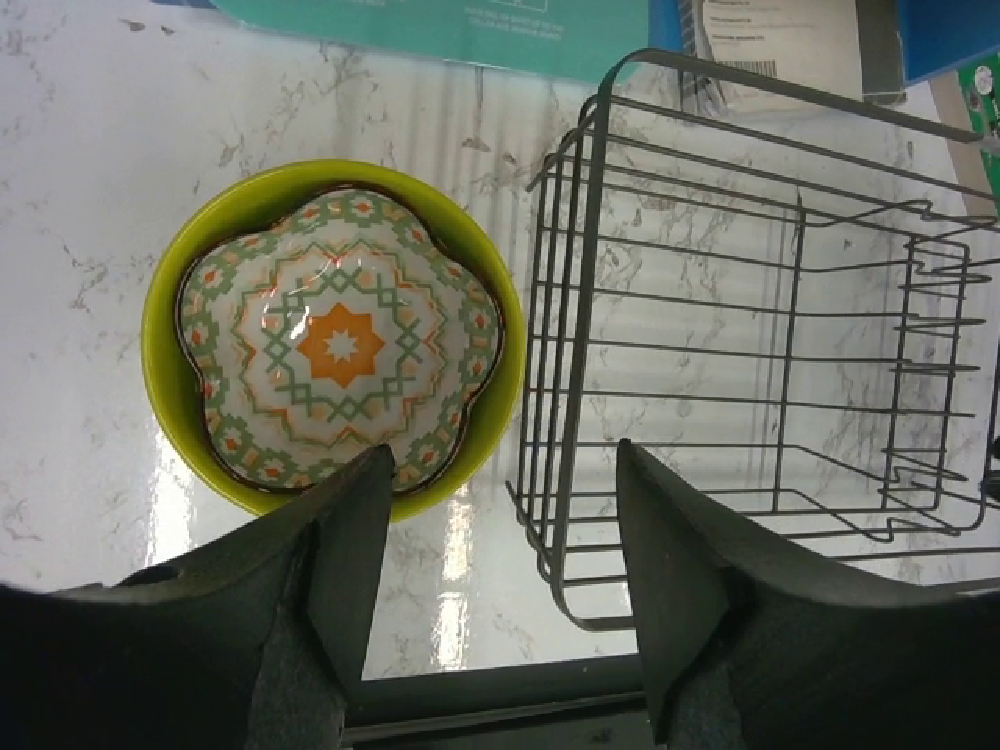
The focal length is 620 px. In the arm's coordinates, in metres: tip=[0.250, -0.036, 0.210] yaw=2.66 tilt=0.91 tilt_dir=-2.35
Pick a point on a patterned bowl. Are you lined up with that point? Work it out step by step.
Patterned bowl: at (338, 336)
Going straight down, the gripper lands at: (438, 428)
Offset right in the picture: about -0.031 m
Offset up in the picture: about 0.032 m
Picture right, in the arm's axes = (cos(yaw), sin(yaw)) = (cos(2.66), sin(2.66)) = (-0.886, 0.463)
Picture up, in the arm's axes = (-sin(yaw), cos(yaw)) = (-0.463, -0.886)
Move = offset right * picture right + offset up * picture up = -0.031 * (-0.886, 0.463) + 0.032 * (-0.463, -0.886) = (0.013, -0.043) m
New position = tip + move = (0.250, -0.036) + (0.013, -0.043) = (0.263, -0.079) m
Length of the move = sqrt(0.013^2 + (-0.043)^2) = 0.045 m
Lined up (within 0.02 m)? 0.045 >= 0.02, so no
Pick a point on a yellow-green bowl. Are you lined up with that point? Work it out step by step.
Yellow-green bowl: at (272, 194)
Going straight down, the gripper lands at: (438, 428)
Offset right in the picture: about -0.052 m
Offset up in the picture: about 0.074 m
Picture right, in the arm's axes = (cos(yaw), sin(yaw)) = (cos(2.66), sin(2.66)) = (-0.886, 0.463)
Picture up, in the arm's axes = (-sin(yaw), cos(yaw)) = (-0.463, -0.886)
Move = offset right * picture right + offset up * picture up = -0.052 * (-0.886, 0.463) + 0.074 * (-0.463, -0.886) = (0.012, -0.090) m
New position = tip + move = (0.250, -0.036) + (0.012, -0.090) = (0.262, -0.126) m
Length of the move = sqrt(0.012^2 + (-0.090)^2) = 0.091 m
Lined up (within 0.02 m)? 0.091 >= 0.02, so no
